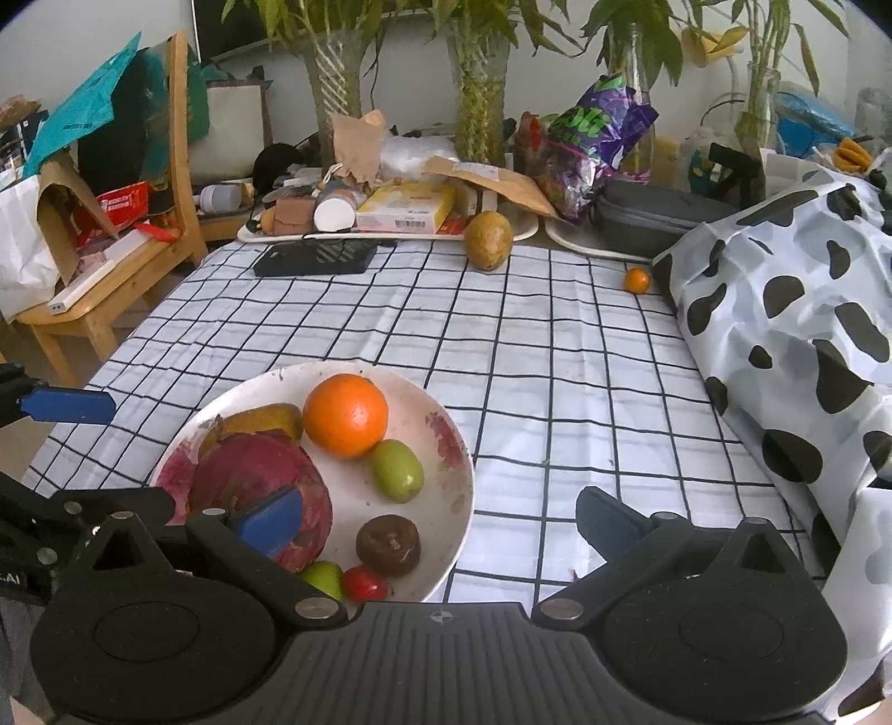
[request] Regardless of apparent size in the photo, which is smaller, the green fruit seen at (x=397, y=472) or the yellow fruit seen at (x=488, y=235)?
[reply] The green fruit.
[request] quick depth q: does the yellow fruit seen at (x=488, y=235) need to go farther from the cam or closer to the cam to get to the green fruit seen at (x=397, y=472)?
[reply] Closer.
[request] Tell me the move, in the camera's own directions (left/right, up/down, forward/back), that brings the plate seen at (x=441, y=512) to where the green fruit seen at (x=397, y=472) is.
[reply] Left: 0.9 in; up: 0.8 in; forward: 0.2 in.
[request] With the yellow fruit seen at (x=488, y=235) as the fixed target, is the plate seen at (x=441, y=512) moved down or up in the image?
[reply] Up.
